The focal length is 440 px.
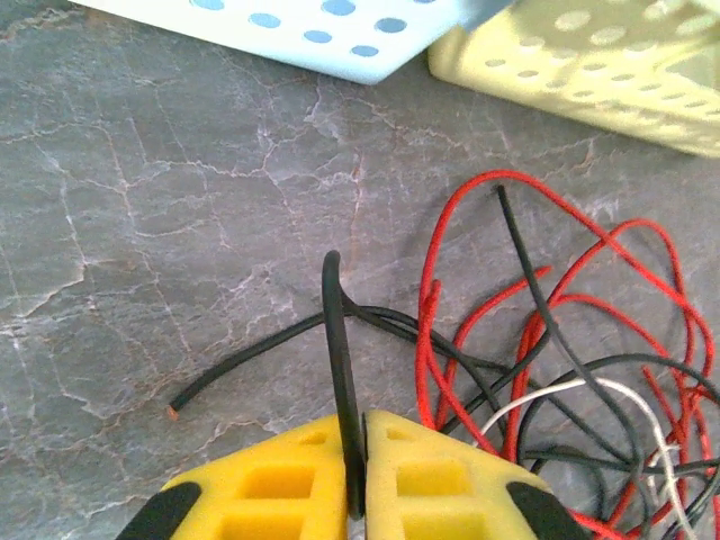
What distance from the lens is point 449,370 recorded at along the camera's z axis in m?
0.163

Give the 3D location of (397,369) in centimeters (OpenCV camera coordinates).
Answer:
(1.5, 3.5, 15.6)

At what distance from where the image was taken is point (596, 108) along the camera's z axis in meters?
0.180

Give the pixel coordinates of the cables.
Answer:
(563,371)

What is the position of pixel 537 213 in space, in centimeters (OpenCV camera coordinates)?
(7.8, -2.5, 18.9)

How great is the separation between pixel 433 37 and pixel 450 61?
0.038m

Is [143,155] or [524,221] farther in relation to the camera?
[524,221]

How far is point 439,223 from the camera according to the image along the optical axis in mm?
159

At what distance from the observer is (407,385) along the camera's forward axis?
15.8 centimetres

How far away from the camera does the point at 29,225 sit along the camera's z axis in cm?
11.2

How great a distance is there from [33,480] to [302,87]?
0.134m

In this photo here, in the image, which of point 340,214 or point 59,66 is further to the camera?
point 340,214

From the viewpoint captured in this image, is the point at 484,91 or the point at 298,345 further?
the point at 484,91

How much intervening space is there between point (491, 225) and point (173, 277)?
0.120m

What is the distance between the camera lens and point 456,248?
0.170 metres

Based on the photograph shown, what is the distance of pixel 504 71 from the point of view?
0.509 feet

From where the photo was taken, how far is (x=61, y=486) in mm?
113

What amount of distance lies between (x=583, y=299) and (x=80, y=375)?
0.627 feet
